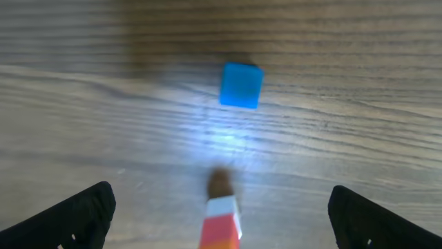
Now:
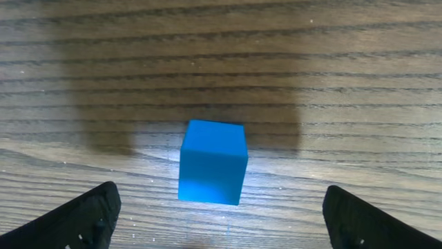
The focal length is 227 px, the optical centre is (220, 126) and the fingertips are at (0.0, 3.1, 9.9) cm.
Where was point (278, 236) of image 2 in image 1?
[282, 159]
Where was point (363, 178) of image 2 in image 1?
[338, 109]
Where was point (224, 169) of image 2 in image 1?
[248, 83]
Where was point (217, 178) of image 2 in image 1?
[243, 89]
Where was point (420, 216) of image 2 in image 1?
[380, 141]
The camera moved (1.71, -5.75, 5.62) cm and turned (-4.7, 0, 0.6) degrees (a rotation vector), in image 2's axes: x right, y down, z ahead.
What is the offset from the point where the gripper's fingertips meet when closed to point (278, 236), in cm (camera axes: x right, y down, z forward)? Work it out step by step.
Same point in image 1: (282, 159)
Lens distortion: small
With the camera's turn undone = (282, 159) rotated by (4.7, 0, -0.6) degrees = (282, 140)
Disparity in y = 140 - 236 = -96 px
Pixels from centre = 140 - 126 = 14 px
Depth = (focal length * move down - pixels from centre * move ahead) / disparity = (227 * (-5.75) - 14 * 5.62) / (-96) = (-1305.25 - 78.68) / (-96) = -1383.93 / (-96) = 14.4 cm
Right of the camera = (x - centre x) * depth / focal length = (278 - 220) * 14.4 / 227 = 3.7 cm
Down from the camera = (y - centre y) * depth / focal length = (236 - 126) * 14.4 / 227 = 7.0 cm
From the fingertips = (right, down, depth) - fingertips = (3.7, 7.0, 14.4) - (0.0, 3.1, 9.9) = (3.7, 3.9, 4.5) cm
If I closed now, would that point be between the fingertips? no
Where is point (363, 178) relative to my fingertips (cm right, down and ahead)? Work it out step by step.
Same point in image 1: (338, 109)
Lens distortion: small
With the camera's turn undone = (338, 109) rotated by (4.7, 0, -0.6) degrees = (339, 89)
Disparity in y = 89 - 178 = -89 px
Pixels from centre = 89 - 126 = -37 px
Depth = (focal length * move down - pixels from centre * move ahead) / disparity = (227 * (-5.75) - (-37) * 5.62) / (-89) = (-1305.25 - (-207.94)) / (-89) = -1097.31 / (-89) = 12.3 cm
Right of the camera = (x - centre x) * depth / focal length = (363 - 220) * 12.3 / 227 = 7.7 cm
Down from the camera = (y - centre y) * depth / focal length = (178 - 126) * 12.3 / 227 = 2.8 cm
From the fingertips = (right, down, depth) - fingertips = (7.7, 2.8, 12.3) - (0.0, 3.1, 9.9) = (7.7, -0.3, 2.4) cm
If I closed now, would that point be between the fingertips? no
